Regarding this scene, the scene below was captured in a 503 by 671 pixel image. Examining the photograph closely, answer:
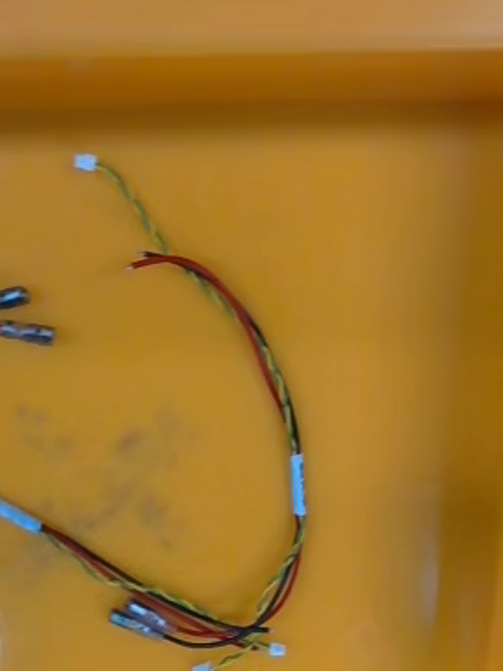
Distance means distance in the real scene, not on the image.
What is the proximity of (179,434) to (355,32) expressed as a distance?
13.9 cm

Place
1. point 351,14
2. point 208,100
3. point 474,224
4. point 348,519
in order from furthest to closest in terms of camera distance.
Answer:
point 348,519
point 474,224
point 208,100
point 351,14

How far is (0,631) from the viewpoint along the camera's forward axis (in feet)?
0.83

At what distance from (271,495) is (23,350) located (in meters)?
0.10

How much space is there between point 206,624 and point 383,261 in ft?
0.50

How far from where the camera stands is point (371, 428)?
9.63 inches

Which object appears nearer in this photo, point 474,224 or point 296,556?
point 474,224

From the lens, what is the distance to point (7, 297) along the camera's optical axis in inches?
8.65

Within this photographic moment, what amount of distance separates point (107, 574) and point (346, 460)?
0.10 m

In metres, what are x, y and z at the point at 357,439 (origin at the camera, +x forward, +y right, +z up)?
(0.245, 0.037, -0.037)

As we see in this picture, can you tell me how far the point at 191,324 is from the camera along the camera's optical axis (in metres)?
0.23

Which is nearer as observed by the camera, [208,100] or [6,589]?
[208,100]

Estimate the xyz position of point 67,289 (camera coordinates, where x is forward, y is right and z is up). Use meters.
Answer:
(0.224, -0.060, 0.015)

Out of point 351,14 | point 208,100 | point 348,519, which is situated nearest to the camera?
point 351,14

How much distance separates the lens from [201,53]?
5.99 inches

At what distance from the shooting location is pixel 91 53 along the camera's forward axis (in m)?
0.15

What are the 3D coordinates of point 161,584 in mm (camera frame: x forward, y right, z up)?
(253, -34, -94)

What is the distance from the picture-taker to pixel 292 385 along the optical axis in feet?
0.78

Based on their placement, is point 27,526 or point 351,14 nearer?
point 351,14

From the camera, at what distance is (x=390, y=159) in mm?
223

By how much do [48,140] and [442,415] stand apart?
160 mm

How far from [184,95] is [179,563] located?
0.16 metres

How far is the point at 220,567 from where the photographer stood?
9.96 inches
